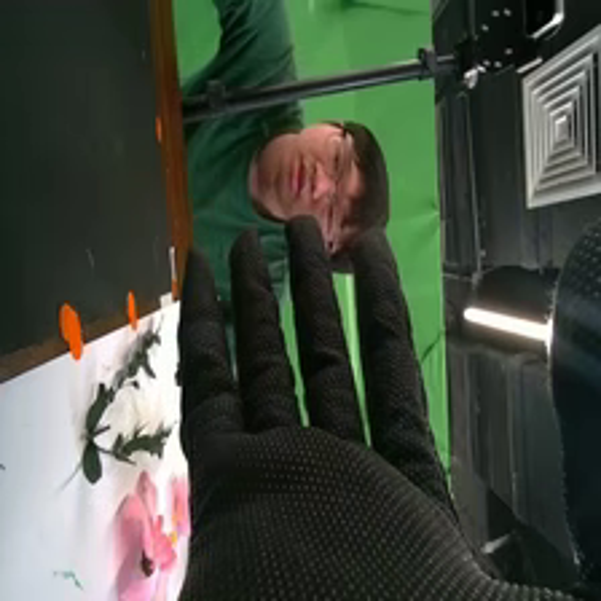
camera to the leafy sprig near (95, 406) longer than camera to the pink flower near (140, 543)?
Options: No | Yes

No

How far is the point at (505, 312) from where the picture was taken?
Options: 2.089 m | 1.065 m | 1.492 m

1.492 m

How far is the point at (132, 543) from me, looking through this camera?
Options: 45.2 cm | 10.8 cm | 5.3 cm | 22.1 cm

22.1 cm

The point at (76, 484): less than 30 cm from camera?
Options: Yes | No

Yes

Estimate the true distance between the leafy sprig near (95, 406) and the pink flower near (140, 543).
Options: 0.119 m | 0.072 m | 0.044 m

0.072 m

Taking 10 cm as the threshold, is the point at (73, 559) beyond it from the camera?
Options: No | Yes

Yes

